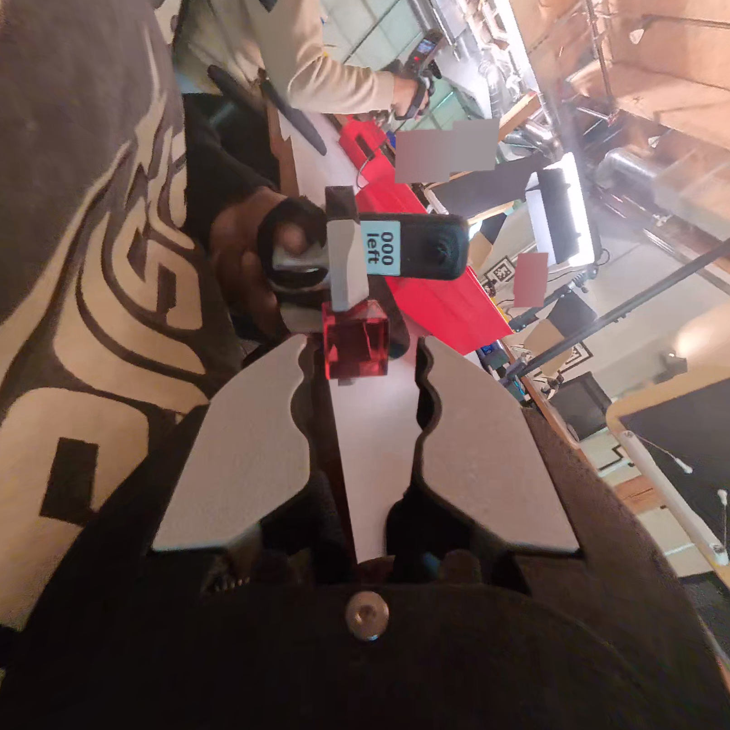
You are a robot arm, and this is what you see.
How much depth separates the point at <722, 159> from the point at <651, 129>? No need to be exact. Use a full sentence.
Seen from the camera, the point at <651, 129> lies further off than the point at <722, 159> by about 0.8 m.
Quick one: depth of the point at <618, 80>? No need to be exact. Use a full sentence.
Judging by eye, the point at <618, 80> is 4.2 m from the camera.
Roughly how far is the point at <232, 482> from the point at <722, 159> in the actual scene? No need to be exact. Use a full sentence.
The Euclidean distance from the point at <232, 482> to the point at <722, 159> measures 5.0 m.
